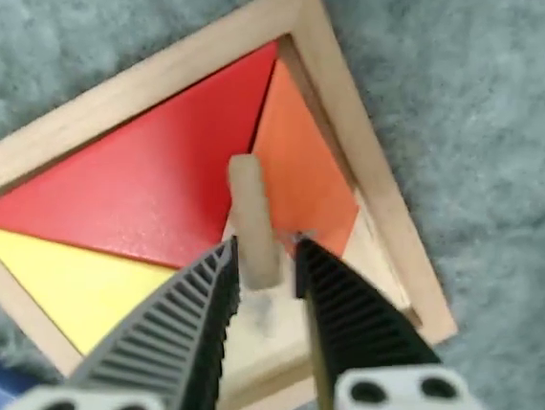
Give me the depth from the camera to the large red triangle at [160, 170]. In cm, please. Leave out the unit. 11.5
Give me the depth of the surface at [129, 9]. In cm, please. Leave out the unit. 10.2
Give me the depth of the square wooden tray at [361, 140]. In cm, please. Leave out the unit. 11.6
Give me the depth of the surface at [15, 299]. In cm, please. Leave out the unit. 12.9
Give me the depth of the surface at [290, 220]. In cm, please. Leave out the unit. 12.8
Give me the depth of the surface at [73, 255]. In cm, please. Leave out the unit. 12.4
